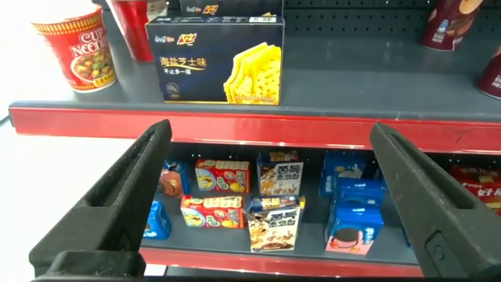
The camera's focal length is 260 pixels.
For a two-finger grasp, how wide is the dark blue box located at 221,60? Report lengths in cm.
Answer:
10.5
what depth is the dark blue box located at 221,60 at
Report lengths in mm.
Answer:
316
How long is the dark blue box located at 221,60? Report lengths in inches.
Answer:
6.3
